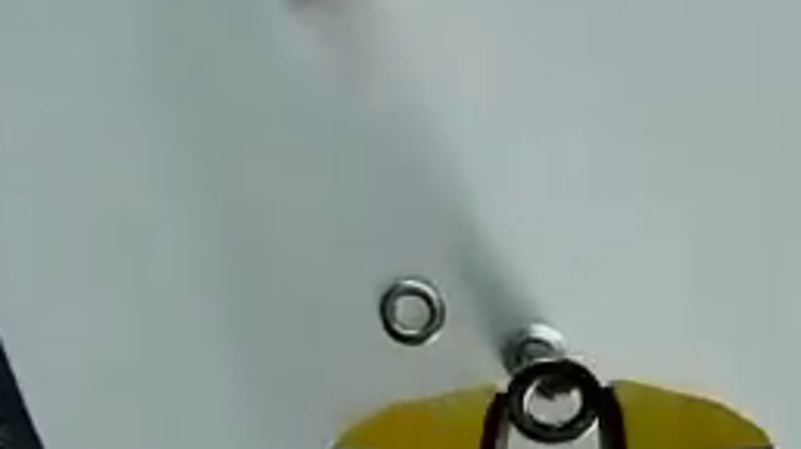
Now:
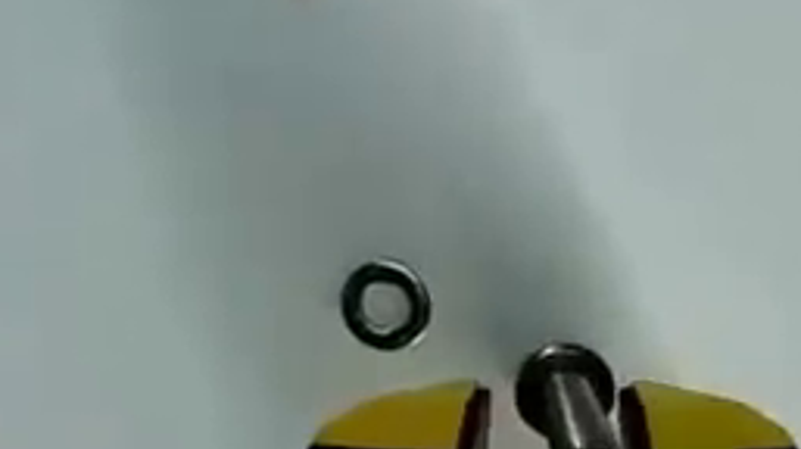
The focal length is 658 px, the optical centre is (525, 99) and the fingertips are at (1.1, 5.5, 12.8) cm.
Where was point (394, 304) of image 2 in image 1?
[418, 311]
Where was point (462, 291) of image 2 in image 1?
[469, 301]
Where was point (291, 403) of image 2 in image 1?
[326, 394]
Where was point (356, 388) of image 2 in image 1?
[381, 390]
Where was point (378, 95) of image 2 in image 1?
[403, 157]
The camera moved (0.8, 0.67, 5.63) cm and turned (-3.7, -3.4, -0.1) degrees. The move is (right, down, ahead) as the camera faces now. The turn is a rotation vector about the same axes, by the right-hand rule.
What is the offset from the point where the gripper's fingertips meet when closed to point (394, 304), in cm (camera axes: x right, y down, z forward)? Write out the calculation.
Same point in image 1: (418, 311)
Lens distortion: small
Corrected for the turn = (418, 311) rotated by (3.7, 3.4, 0.1) degrees = (459, 263)
Disparity in x = 459 - 394 = 65 px
Pixels from centre = 459 - 525 = -66 px
Depth = (focal length · move right - pixels from centre · move ahead) / disparity = (658 · 0.8 - (-66) · 5.63) / 65 = (526.4 - (-371.58)) / 65 = 897.98 / 65 = 13.8 cm
Right of the camera ≈ -2.9 cm
Down from the camera ≈ 4.5 cm
Offset = (right, down, depth) - fingertips = (-2.9, 4.5, 13.8) - (1.1, 5.5, 12.8) = (-4.0, -1.0, 1.0) cm
Between the fingers? maybe
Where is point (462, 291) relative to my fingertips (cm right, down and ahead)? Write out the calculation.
Same point in image 1: (469, 301)
Lens distortion: small
Corrected for the turn = (469, 301) rotated by (3.7, 3.4, 0.1) degrees = (509, 255)
Disparity in x = 509 - 462 = 47 px
Pixels from centre = 509 - 525 = -16 px
Depth = (focal length · move right - pixels from centre · move ahead) / disparity = (658 · 0.8 - (-16) · 5.63) / 47 = (526.4 - (-90.08)) / 47 = 616.48 / 47 = 13.1 cm
Right of the camera ≈ -1.3 cm
Down from the camera ≈ 4.0 cm
Offset = (right, down, depth) - fingertips = (-1.3, 4.0, 13.1) - (1.1, 5.5, 12.8) = (-2.4, -1.5, 0.3) cm
Between the fingers? maybe
